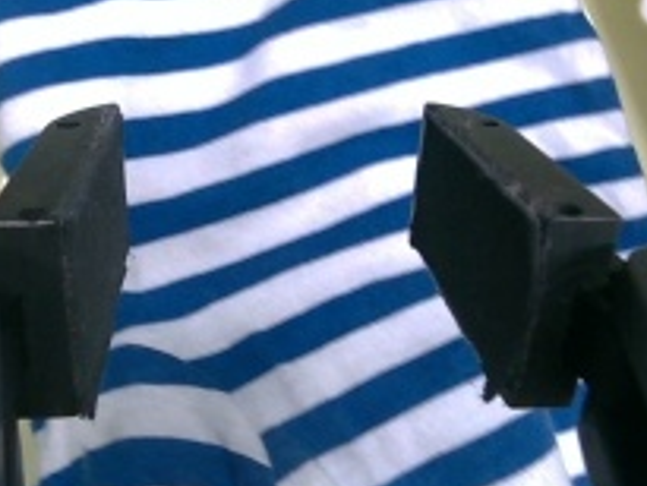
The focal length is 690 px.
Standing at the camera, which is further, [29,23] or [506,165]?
[29,23]

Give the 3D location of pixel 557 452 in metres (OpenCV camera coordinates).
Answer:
(0.046, 0.042, 0.146)

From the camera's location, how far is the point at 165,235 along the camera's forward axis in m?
0.150

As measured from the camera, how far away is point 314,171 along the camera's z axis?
0.160m

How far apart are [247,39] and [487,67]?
0.200 feet

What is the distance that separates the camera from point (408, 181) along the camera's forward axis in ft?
0.550

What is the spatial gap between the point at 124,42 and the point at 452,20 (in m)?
0.081

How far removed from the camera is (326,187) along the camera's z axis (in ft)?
0.528

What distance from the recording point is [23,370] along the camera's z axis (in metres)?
0.080

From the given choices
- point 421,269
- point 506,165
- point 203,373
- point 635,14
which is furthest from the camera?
point 635,14

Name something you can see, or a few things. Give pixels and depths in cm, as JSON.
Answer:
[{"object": "blue-and-white striped cloth", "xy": [310, 143], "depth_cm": 15.9}]

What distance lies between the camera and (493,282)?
9.5cm

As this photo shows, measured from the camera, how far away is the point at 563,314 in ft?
0.285

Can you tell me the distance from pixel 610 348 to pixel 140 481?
3.20 inches

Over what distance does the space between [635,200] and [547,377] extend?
10.8 cm

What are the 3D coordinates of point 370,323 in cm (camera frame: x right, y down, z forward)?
(0.9, 1.6, 14.5)

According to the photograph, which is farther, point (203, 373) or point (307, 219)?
point (307, 219)

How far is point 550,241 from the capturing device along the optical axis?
83mm
